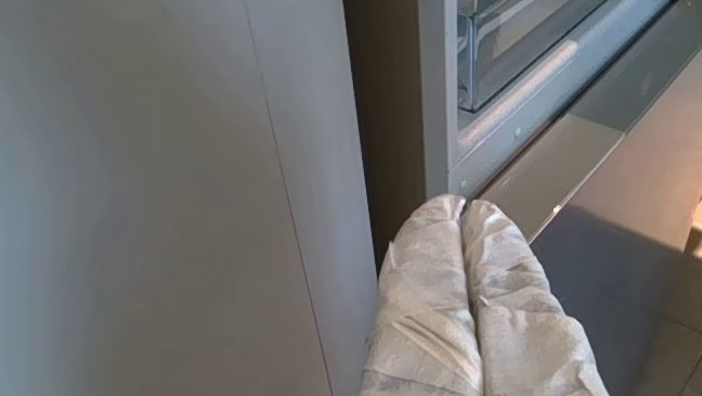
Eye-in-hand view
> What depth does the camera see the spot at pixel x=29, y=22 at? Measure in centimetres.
Around 24.5 centimetres.
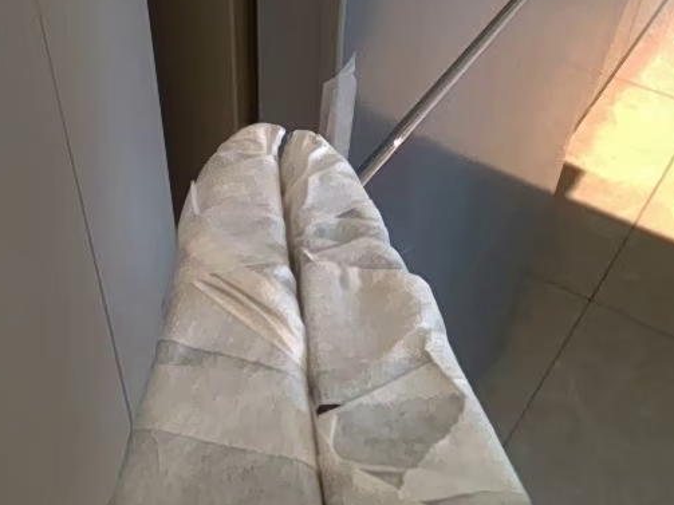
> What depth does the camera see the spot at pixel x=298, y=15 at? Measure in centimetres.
Around 41.0 centimetres.
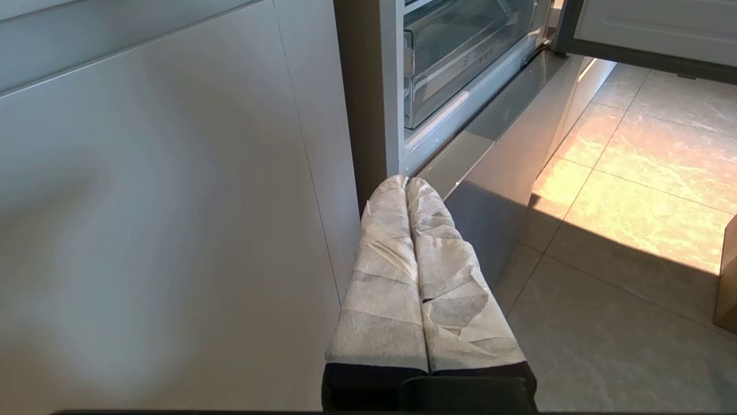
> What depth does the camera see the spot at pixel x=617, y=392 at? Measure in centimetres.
Around 96.1 centimetres.
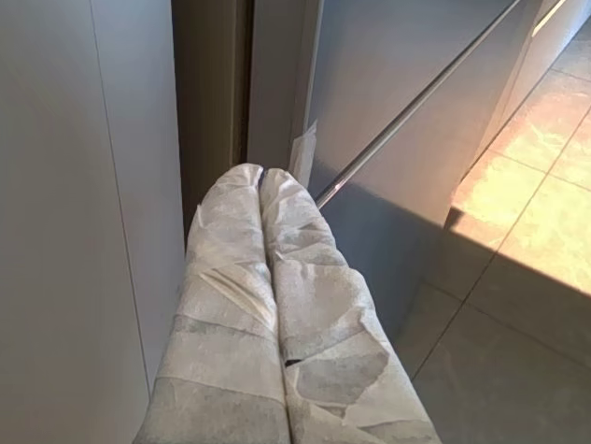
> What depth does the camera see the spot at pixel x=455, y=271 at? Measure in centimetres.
Around 139.5 centimetres.
